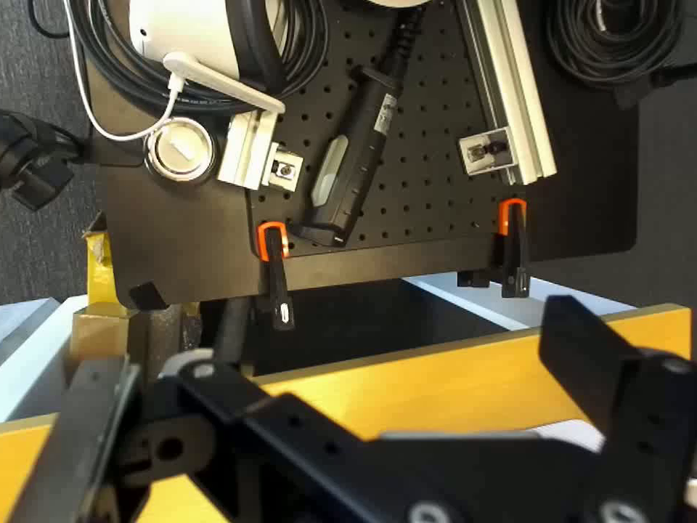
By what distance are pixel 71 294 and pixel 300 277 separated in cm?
86.3

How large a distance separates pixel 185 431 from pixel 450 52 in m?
0.524

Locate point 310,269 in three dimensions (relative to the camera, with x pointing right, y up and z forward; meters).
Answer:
(-0.039, -0.008, 0.538)

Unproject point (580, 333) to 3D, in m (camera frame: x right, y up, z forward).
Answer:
(0.059, -0.018, 0.141)

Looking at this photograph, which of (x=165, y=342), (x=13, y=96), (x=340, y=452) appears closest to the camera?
(x=340, y=452)

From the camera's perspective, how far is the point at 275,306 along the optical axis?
19.33 inches

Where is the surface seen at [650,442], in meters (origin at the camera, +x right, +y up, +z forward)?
(0.048, -0.029, 0.088)

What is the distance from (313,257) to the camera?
0.537m

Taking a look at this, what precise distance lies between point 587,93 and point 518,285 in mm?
229

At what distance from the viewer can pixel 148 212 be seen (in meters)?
0.488

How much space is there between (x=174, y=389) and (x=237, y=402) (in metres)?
0.020

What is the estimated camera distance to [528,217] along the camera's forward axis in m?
0.599

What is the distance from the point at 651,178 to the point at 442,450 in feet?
5.726

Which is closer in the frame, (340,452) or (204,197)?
(340,452)

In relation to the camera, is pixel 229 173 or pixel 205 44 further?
pixel 229 173

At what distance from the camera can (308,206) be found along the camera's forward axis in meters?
0.521

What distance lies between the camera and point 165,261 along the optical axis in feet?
1.636

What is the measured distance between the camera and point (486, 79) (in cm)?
56.1

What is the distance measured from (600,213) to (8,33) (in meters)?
1.150

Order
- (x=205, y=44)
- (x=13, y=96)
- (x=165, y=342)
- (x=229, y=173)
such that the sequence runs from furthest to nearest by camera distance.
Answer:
1. (x=13, y=96)
2. (x=165, y=342)
3. (x=229, y=173)
4. (x=205, y=44)

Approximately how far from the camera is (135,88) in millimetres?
452

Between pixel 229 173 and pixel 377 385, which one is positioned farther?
pixel 377 385

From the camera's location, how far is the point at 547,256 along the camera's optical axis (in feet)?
2.005
